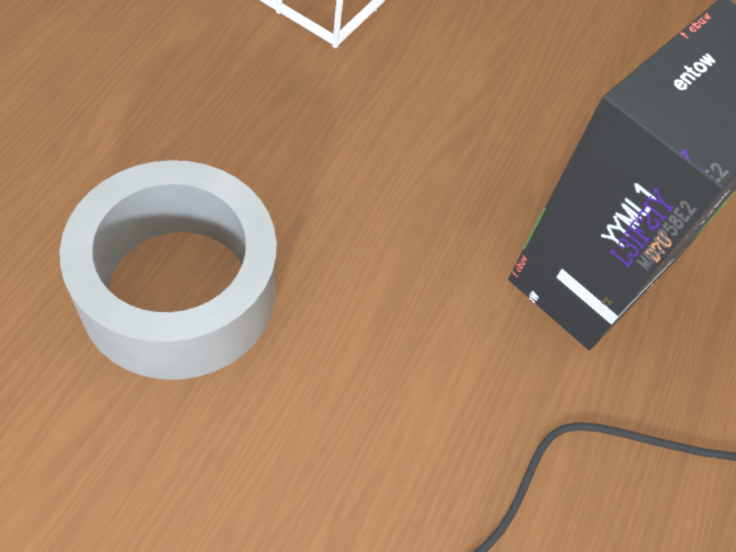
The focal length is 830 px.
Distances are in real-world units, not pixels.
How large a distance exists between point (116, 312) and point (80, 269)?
0.100ft

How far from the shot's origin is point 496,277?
49.1 cm

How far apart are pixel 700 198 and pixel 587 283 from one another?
10.1cm

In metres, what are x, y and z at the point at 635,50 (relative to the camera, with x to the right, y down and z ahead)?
(0.193, -0.162, 0.597)

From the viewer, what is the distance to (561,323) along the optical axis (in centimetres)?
47.7

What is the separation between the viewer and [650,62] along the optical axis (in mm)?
363

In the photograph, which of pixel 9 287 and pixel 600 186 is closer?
pixel 600 186

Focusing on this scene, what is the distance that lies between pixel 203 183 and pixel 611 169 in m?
0.21

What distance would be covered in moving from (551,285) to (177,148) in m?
0.24

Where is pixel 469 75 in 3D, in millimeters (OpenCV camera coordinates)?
(69, -137, 568)

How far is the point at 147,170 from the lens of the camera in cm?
44.5

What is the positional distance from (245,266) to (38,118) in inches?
7.45

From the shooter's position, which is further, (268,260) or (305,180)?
(305,180)

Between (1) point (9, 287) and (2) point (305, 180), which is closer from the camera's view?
(1) point (9, 287)

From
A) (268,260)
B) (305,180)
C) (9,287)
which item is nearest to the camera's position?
(268,260)

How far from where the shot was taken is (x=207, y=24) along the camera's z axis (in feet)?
1.85

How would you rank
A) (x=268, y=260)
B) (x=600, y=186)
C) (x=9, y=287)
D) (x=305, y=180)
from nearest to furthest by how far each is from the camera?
(x=600, y=186) → (x=268, y=260) → (x=9, y=287) → (x=305, y=180)

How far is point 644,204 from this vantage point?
0.37 meters

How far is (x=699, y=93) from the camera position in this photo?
1.171ft

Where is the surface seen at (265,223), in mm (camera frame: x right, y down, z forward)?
(-54, -27, 436)

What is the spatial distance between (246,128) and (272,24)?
92mm

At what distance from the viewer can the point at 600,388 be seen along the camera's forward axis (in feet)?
1.52

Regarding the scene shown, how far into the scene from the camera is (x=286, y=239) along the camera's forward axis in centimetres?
48.9
